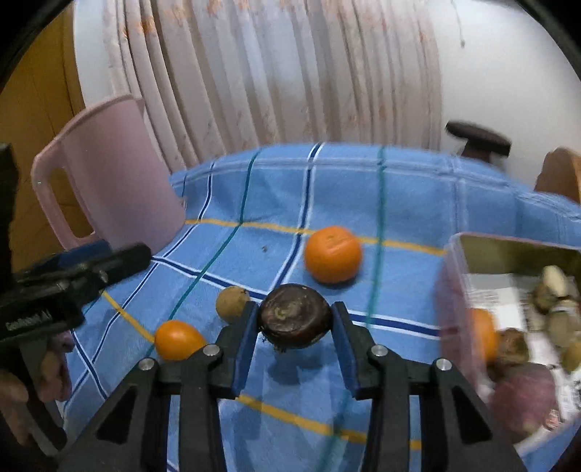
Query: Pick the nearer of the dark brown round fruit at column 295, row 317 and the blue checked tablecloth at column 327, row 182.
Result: the dark brown round fruit
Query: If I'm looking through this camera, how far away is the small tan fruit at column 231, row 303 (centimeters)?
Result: approximately 15.4 cm
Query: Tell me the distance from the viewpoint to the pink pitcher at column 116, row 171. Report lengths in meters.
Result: approximately 0.187 m
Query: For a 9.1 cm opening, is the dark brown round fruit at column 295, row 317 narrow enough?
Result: yes
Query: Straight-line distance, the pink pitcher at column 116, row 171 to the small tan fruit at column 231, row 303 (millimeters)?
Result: approximately 209 mm
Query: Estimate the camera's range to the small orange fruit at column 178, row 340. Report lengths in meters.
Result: approximately 0.126 m
